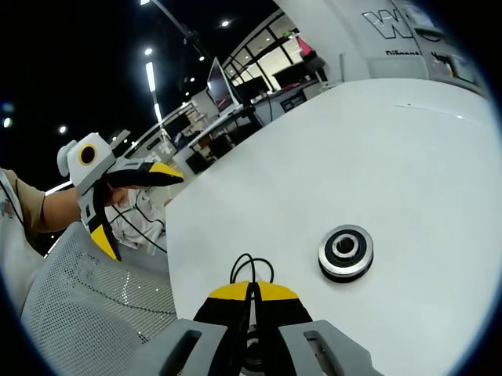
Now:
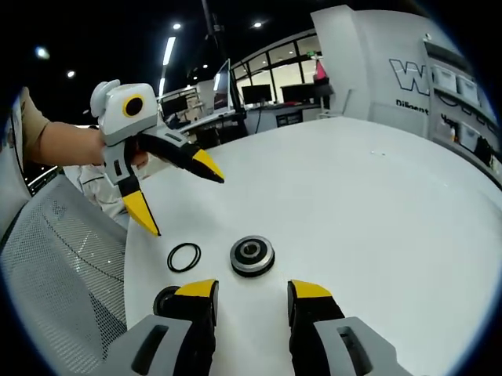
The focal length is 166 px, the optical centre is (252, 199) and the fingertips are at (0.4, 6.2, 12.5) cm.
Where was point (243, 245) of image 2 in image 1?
[335, 240]
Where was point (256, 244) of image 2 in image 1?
[350, 236]
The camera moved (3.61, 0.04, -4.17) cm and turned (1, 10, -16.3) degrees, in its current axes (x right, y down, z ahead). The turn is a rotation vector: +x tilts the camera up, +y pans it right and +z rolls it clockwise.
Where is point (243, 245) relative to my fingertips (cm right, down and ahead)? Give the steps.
In image 1: (335, 240)
Lens distortion: too large to triangulate
Depth by eye ≈ 15.7 cm
Right of the camera ≈ -0.9 cm
Down from the camera ≈ 4.5 cm
From the fingertips = (right, down, depth) - fingertips = (-0.9, 4.5, 15.7) - (0.4, 6.2, 12.5) = (-1.3, -1.7, 3.2) cm
Between the fingers? no
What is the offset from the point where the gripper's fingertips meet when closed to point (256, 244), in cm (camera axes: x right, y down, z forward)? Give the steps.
In image 1: (350, 236)
Lens distortion: too large to triangulate
Depth by eye ≈ 15.4 cm
Right of the camera = (x - centre x) · depth / focal length = (256 - 252) · 15.4 / 166 = 0.4 cm
Down from the camera = (y - centre y) · depth / focal length = (244 - 199) · 15.4 / 166 = 4.2 cm
From the fingertips = (right, down, depth) - fingertips = (0.4, 4.2, 15.4) - (0.4, 6.2, 12.5) = (0.0, -2.0, 2.9) cm
Between the fingers? no
